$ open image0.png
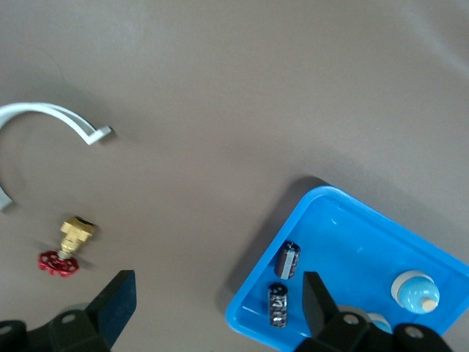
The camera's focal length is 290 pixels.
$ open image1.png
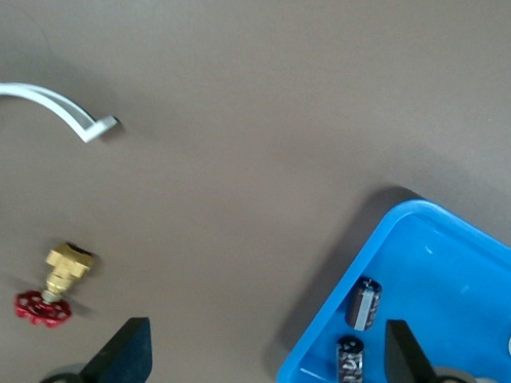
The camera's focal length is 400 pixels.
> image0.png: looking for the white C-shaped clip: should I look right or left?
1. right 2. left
2
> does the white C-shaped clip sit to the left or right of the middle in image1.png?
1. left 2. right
1
